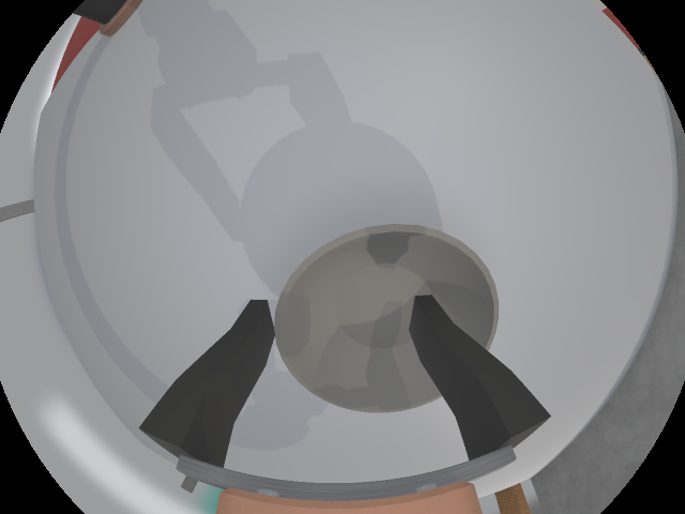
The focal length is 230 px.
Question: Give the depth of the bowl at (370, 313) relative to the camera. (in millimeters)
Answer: 133

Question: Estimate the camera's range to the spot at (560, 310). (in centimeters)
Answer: 12.7

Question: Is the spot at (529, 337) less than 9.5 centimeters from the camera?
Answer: nope

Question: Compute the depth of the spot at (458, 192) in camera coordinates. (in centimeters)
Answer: 11.3

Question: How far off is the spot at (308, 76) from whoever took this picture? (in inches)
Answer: 4.0

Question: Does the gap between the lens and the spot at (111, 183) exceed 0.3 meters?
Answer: nope

